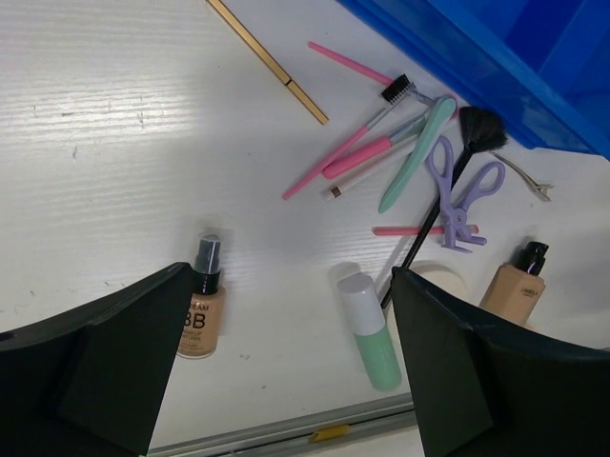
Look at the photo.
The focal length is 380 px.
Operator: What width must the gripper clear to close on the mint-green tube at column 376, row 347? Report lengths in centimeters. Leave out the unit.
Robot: 3.0
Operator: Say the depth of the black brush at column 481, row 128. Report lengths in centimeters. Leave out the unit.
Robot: 31.6
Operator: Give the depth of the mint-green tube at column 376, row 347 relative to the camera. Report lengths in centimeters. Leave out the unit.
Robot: 33.1
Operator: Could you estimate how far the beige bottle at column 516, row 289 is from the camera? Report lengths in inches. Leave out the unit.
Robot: 13.8
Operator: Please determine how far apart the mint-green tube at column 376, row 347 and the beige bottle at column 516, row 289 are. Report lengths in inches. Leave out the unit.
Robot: 5.7
